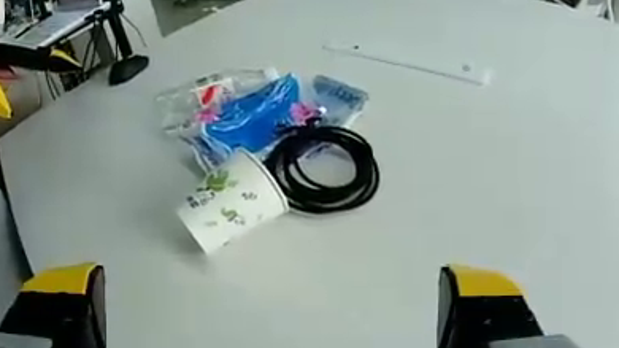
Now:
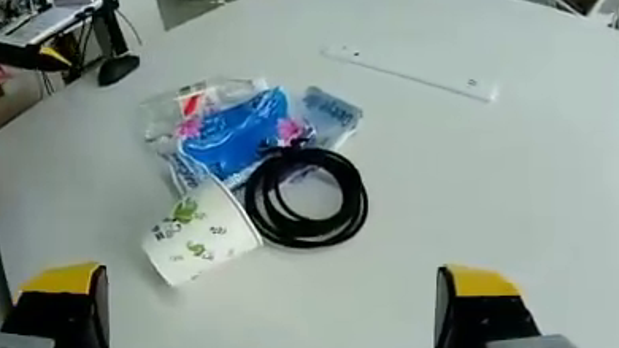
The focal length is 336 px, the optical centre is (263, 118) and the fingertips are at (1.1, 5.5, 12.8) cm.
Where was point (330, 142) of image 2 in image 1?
[341, 121]
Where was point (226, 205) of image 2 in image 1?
[255, 173]
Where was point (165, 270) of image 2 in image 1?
[200, 236]
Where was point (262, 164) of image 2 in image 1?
[280, 143]
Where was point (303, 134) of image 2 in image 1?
[316, 114]
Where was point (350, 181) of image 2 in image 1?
[362, 154]
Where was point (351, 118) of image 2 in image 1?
[358, 100]
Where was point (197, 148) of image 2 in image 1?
[219, 130]
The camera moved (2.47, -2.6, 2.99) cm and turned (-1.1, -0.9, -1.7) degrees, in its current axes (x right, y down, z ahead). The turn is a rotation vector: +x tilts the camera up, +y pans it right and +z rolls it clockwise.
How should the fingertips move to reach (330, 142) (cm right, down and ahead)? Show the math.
Same point in image 1: (341, 121)
Lens distortion: small
Without the rotation = (341, 121) rotated by (1.1, 0.9, 1.7) degrees = (347, 117)
Shift in y = 117 − 142 = -25 px
Pixels from centre = 117 − 118 = -1 px
Depth = (focal length × move down − pixels from centre × move ahead) / shift = (336 × (-2.6) − (-1) × 2.99) / (-25) = (-873.6 − (-2.99)) / (-25) = -870.61 / (-25) = 34.8 cm
Right of the camera ≈ 7.1 cm
Down from the camera ≈ 2.5 cm
Offset = (right, down, depth) − fingertips = (7.1, 2.5, 34.8) − (1.1, 5.5, 12.8) = (6.0, -3.0, 22.0) cm
Between the fingers? no
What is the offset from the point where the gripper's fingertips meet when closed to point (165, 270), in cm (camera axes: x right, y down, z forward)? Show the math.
Same point in image 1: (200, 236)
Lens distortion: too large to triangulate
Estimated depth ≈ 22.8 cm
Right of the camera ≈ -7.4 cm
Down from the camera ≈ 11.5 cm
Offset = (right, down, depth) − fingertips = (-7.4, 11.5, 22.8) − (1.1, 5.5, 12.8) = (-8.5, 6.0, 10.0) cm
Between the fingers? no
